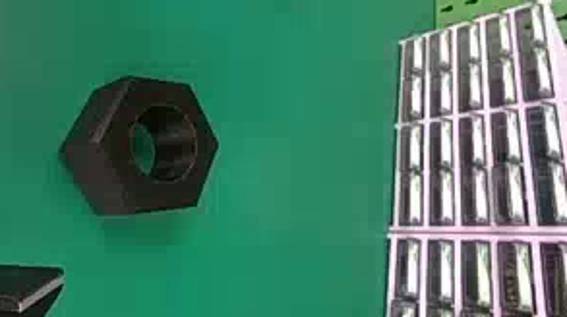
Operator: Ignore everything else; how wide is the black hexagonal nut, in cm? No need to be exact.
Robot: 10 centimeters
